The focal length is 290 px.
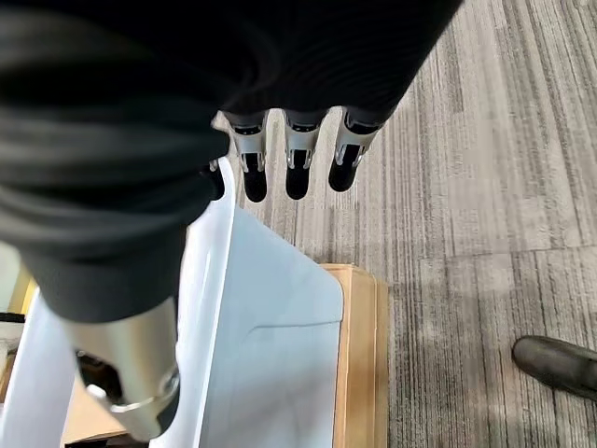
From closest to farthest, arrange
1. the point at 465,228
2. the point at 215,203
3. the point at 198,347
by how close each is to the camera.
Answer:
1. the point at 198,347
2. the point at 215,203
3. the point at 465,228

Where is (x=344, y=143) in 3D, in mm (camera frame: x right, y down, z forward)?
(28, -44, 138)

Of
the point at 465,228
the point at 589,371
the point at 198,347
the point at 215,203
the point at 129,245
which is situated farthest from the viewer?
the point at 465,228

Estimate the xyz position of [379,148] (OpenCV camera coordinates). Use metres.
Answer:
(0.206, -0.194, 0.641)

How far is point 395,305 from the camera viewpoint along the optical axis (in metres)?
0.534

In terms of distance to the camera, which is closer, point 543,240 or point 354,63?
point 354,63

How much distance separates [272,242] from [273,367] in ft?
0.354

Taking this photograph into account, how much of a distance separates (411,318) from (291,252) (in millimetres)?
332

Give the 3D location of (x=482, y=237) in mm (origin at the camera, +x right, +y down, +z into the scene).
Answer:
(335, -1, 500)

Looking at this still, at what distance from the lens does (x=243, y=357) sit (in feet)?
0.727

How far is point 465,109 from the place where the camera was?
22.62 inches

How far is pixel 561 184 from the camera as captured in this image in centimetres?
47.1

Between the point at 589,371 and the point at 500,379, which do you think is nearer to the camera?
the point at 589,371

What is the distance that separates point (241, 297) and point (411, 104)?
61.1 centimetres

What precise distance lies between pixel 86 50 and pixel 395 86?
0.222ft

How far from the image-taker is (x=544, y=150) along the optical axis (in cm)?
49.5

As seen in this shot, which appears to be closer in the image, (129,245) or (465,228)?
(129,245)

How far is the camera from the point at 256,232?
244mm

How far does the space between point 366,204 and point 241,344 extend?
0.471 m

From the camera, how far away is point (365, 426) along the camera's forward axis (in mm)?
399

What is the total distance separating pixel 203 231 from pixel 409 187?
20.16 inches

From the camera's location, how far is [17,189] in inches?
1.81

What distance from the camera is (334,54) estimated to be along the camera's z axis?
62 millimetres
